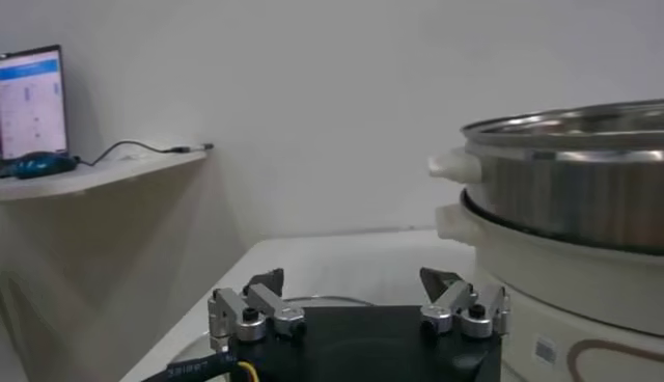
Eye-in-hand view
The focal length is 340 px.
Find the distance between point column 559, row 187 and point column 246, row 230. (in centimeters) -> 67.4 centimeters
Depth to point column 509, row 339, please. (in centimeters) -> 29.4 centimeters
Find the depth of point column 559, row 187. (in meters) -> 0.230 meters
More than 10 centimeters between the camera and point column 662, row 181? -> yep
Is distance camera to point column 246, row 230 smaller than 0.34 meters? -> nope
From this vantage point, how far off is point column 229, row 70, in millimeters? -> 716 millimeters
